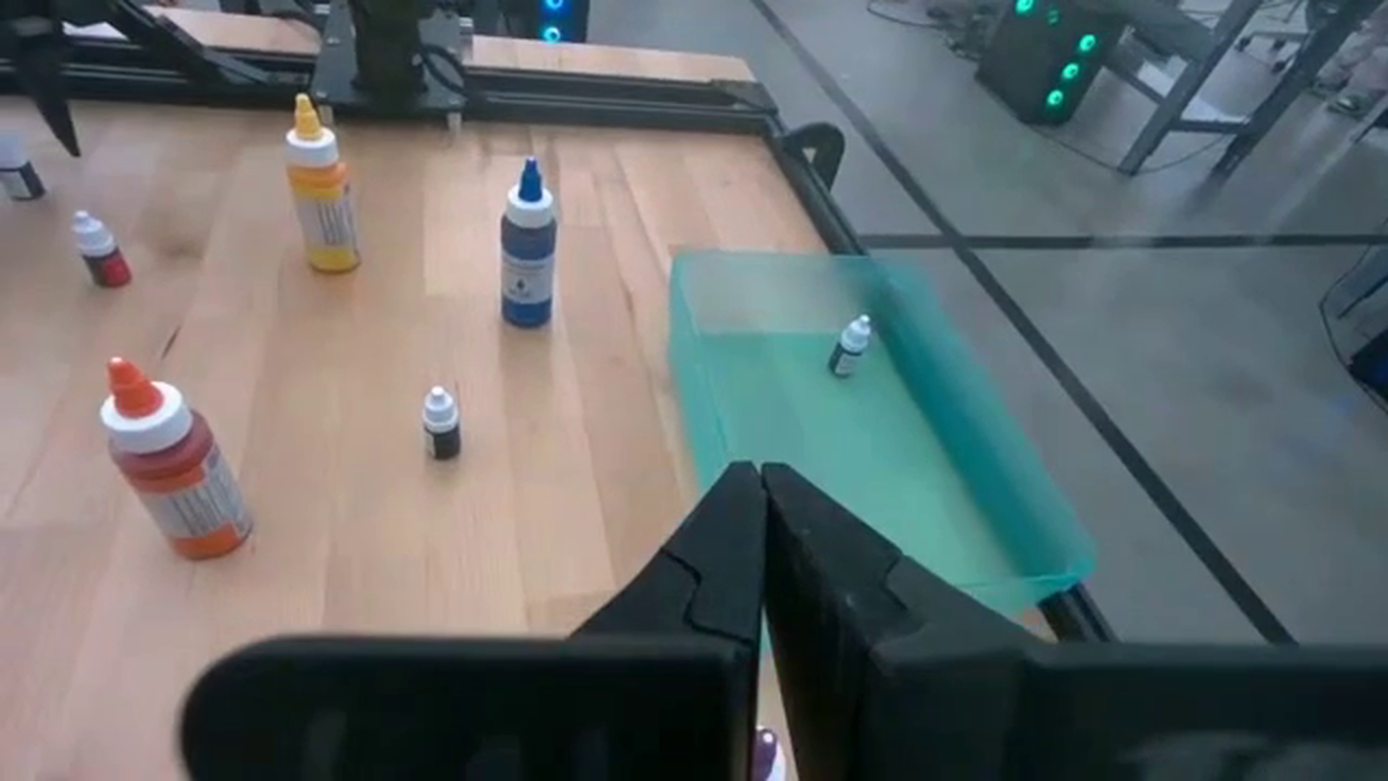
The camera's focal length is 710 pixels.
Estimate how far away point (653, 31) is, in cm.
325.8
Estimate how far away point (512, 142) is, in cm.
64.7
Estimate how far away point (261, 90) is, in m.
0.596
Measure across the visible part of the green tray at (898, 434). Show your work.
Real span ≈ 24.2 cm
Edge pixels: (671, 316), (1048, 476)
Span in the image = √((1048 − 671)² + (476 − 316)²) = 410 px
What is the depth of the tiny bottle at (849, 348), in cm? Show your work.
Real span ≈ 4.6 cm
Edge pixels: (837, 373), (866, 315)
Span in the image = √((866 − 837)² + (373 − 315)²) = 65 px
Distance from the camera = focal length × real span ÷ span in the image = 710 × 4.6 ÷ 65 = 50.2 cm
